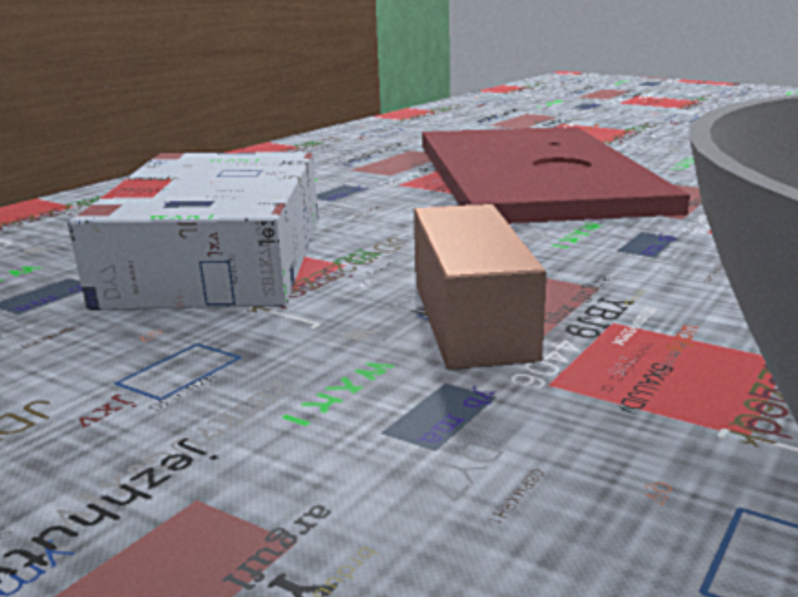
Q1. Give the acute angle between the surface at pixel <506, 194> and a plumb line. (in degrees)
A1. 89

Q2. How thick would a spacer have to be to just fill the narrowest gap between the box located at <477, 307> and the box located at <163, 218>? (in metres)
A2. 0.05

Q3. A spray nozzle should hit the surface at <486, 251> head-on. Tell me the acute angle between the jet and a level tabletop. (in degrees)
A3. 90

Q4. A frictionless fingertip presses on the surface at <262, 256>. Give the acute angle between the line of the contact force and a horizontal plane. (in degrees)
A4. 0

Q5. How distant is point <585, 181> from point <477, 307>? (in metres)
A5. 0.22

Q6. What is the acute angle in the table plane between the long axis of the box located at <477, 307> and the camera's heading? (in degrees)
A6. 6

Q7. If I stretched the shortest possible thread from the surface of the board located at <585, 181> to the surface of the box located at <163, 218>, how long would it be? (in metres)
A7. 0.08

